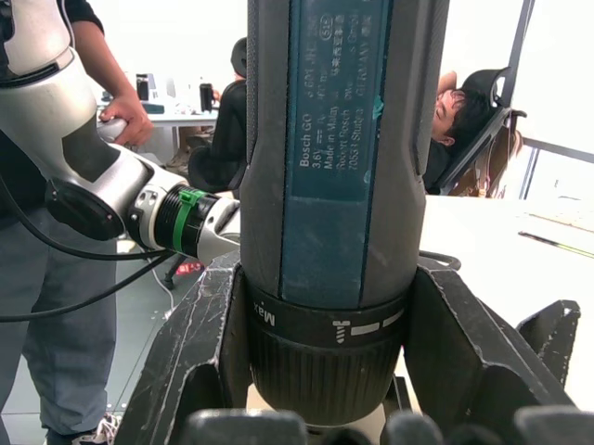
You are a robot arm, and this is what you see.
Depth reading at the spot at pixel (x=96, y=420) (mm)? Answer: 808mm
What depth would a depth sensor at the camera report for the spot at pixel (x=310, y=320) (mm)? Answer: 69mm
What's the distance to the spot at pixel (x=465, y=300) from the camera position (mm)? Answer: 67mm
